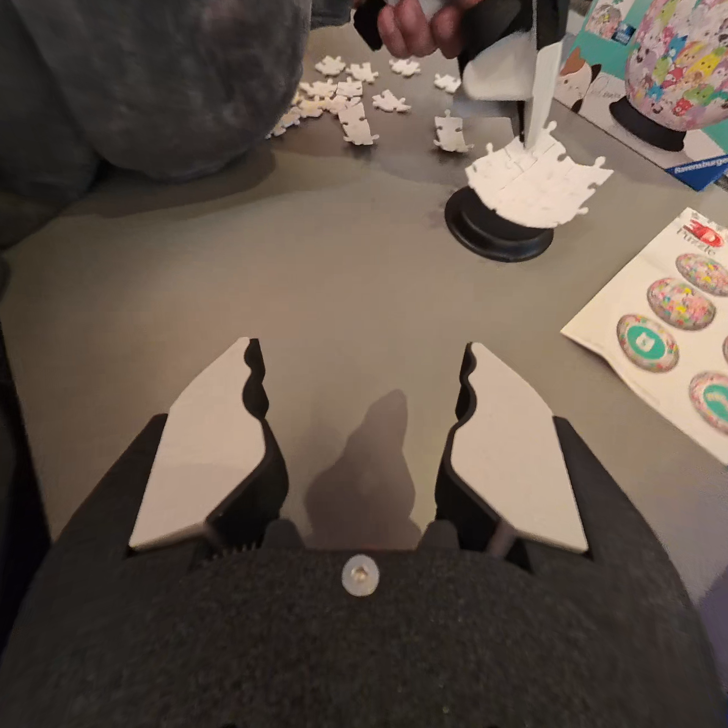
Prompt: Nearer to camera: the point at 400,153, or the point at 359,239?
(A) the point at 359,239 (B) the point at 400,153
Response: A

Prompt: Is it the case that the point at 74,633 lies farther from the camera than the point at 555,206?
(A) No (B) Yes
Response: A

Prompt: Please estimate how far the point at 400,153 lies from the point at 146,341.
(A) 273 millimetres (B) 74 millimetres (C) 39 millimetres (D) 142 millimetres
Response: A

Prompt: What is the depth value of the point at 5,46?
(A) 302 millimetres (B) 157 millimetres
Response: B

